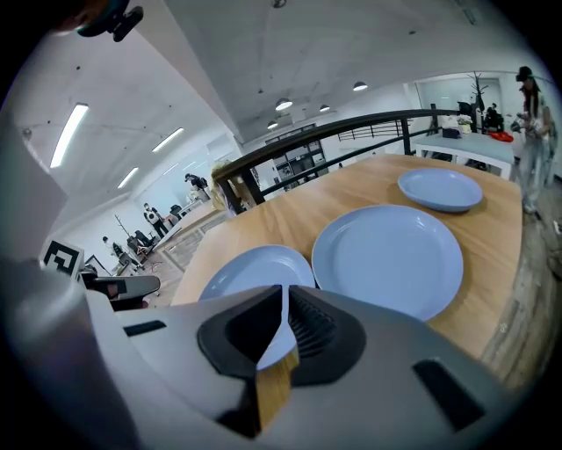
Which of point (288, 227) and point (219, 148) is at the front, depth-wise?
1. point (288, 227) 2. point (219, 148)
1.
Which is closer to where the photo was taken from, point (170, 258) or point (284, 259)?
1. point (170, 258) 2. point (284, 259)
2.
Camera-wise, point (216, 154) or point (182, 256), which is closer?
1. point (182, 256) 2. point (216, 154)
1.
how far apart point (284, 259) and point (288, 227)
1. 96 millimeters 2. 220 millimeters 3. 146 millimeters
3.
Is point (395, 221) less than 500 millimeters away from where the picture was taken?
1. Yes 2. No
1.
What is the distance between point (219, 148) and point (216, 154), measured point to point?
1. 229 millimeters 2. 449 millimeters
1.
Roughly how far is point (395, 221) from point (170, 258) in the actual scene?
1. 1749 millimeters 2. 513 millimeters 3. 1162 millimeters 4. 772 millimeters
1.
